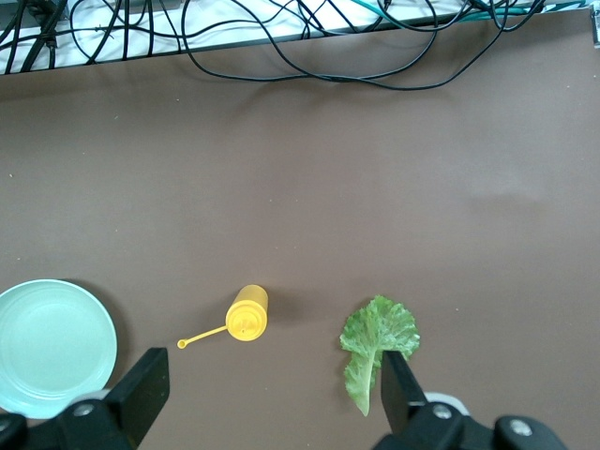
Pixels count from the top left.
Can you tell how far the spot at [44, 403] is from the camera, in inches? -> ~20.7 inches.
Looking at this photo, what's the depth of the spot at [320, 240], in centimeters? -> ~57.0 centimeters.
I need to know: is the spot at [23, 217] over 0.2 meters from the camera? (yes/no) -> Yes.
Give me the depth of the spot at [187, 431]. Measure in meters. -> ~0.552 meters.
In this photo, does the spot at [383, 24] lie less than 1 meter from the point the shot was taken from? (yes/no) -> Yes.
